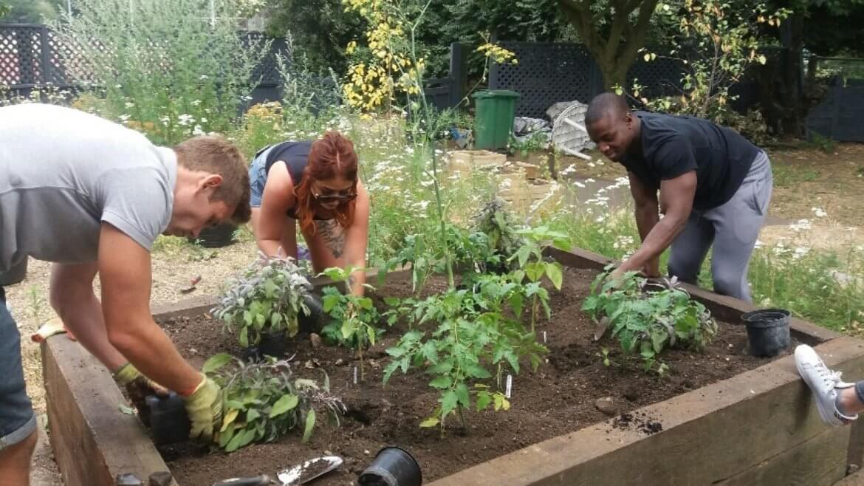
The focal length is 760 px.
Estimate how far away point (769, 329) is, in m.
3.00
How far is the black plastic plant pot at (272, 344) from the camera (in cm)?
295.3
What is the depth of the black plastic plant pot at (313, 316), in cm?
320.1
